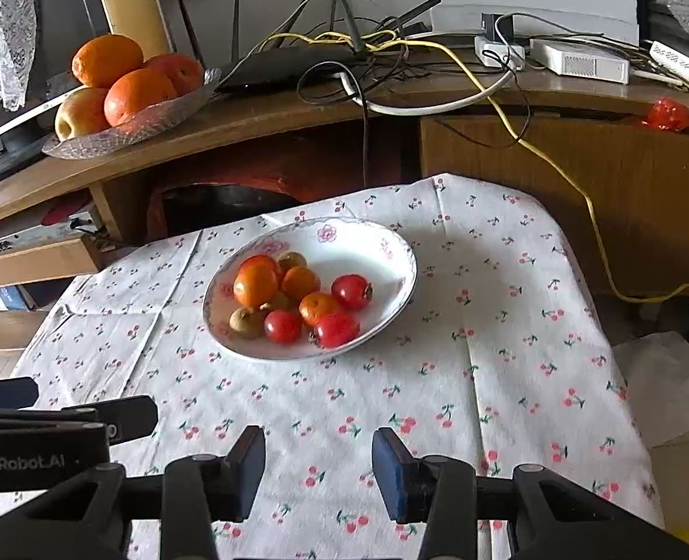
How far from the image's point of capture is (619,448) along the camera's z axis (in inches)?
8.90

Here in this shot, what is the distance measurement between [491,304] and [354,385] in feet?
0.436

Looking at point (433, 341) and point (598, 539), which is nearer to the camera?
point (598, 539)

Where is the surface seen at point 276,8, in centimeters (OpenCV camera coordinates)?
(-11.3, -49.6, 67.6)

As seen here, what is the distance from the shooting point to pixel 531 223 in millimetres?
410

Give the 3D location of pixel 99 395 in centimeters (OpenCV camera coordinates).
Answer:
(-22.2, 10.0, 34.2)

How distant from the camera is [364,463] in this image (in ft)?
0.853

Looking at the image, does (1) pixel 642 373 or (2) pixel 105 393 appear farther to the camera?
(1) pixel 642 373

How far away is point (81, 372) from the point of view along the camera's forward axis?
36.8 cm

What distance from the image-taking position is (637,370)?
22.29 inches

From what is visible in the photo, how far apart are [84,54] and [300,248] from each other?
371mm

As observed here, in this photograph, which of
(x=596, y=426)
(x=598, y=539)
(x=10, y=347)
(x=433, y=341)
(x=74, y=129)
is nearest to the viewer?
(x=598, y=539)

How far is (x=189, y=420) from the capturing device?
308 mm

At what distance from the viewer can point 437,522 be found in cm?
6.7

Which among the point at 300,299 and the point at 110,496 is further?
the point at 300,299

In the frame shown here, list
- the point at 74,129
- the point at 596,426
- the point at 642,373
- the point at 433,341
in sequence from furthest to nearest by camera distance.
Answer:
the point at 642,373
the point at 74,129
the point at 433,341
the point at 596,426

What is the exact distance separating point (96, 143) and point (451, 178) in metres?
0.389

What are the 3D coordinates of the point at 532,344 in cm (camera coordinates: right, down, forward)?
(14.3, 4.5, 30.8)

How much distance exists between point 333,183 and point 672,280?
1.591ft

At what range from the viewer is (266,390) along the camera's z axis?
322 mm

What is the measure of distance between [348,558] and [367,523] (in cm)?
2.4

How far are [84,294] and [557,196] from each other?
575mm

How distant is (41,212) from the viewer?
565mm
